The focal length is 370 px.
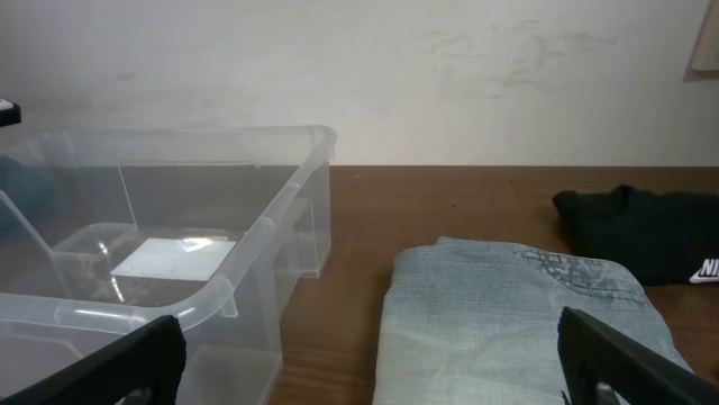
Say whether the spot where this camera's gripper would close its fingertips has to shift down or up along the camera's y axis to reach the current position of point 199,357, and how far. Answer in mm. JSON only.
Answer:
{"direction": "down", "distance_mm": 54}

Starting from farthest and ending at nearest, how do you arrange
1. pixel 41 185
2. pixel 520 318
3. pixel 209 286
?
pixel 41 185
pixel 520 318
pixel 209 286

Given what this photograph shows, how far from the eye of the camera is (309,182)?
0.313m

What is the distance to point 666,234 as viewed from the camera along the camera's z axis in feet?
1.172

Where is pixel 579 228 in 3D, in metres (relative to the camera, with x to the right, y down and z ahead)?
(0.242, 0.030, 0.394)

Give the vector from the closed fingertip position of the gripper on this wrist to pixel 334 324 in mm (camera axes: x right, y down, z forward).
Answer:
(-20, 77, 236)

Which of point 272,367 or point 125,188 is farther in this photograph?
point 125,188

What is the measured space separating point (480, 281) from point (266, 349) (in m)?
0.171

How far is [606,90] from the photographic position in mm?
523

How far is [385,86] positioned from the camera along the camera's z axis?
1.879ft

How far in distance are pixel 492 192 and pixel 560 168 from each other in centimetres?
14.6

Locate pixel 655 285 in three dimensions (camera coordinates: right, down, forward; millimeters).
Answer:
(280, 79, 337)

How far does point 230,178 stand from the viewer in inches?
17.28

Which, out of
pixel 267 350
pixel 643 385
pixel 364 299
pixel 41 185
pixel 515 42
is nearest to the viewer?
pixel 643 385

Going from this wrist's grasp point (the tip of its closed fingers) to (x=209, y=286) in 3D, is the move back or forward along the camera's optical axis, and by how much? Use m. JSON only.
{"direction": "forward", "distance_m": 0.092}

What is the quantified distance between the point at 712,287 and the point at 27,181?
2.415 feet

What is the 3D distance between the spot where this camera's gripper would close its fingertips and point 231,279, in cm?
11.9

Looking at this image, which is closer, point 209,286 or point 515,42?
point 209,286

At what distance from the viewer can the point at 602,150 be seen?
56.4cm

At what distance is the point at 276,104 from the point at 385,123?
18.7 centimetres

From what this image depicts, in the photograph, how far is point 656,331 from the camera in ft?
0.807

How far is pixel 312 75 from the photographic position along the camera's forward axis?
58.5 centimetres

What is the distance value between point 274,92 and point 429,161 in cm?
28.5

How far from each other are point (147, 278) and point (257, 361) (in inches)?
8.18

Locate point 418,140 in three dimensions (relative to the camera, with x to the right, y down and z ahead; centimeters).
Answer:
(10.3, -10.1, 60.6)

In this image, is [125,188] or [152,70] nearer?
[125,188]

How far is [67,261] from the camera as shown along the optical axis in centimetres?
43.9
